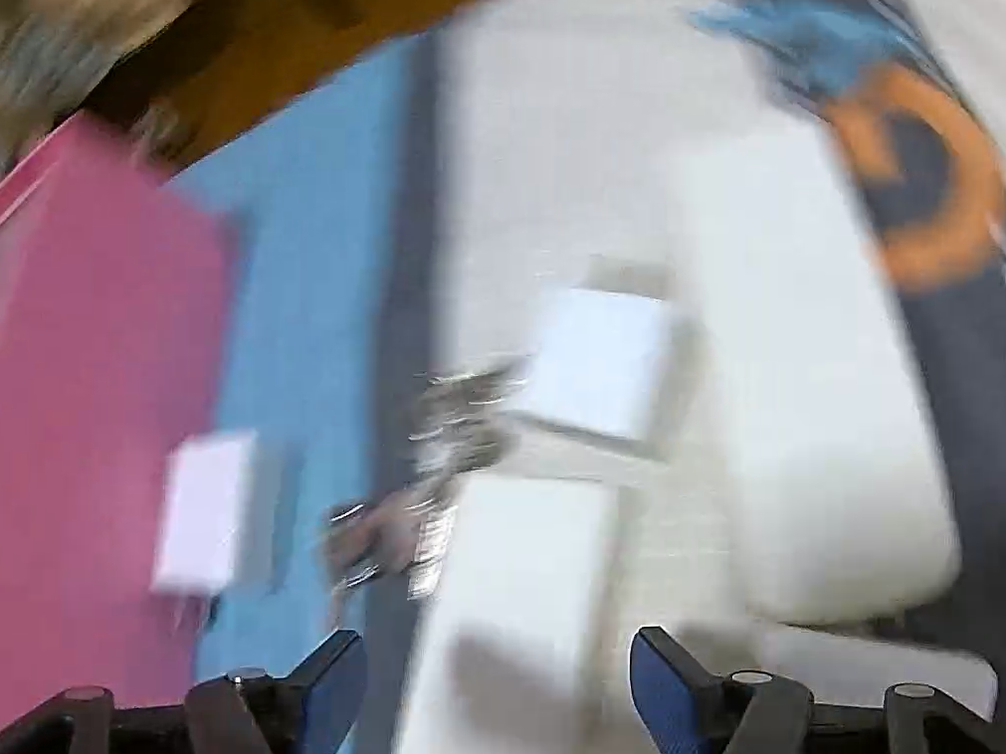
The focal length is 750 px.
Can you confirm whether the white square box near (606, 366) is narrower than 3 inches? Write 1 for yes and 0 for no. 1
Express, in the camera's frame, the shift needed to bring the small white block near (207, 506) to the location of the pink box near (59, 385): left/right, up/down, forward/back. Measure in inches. left 2.3 inches, up 1.8 inches and back 0.5 inches
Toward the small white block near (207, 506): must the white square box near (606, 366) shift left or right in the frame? left
